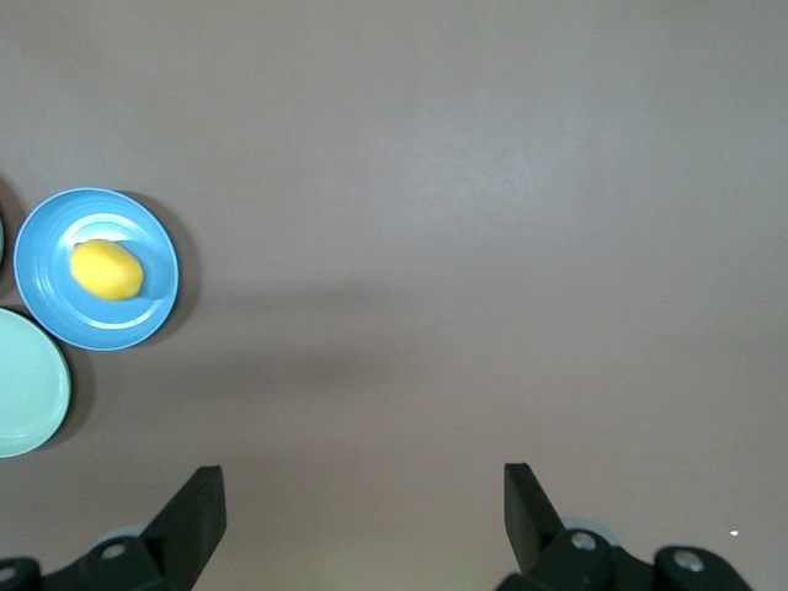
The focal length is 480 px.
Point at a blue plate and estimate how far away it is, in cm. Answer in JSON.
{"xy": [75, 216], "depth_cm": 56.7}
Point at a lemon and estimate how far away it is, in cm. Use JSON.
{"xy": [105, 267], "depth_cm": 52.8}
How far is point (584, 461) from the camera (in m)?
0.63
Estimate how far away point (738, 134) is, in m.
0.56
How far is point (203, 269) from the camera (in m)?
0.59
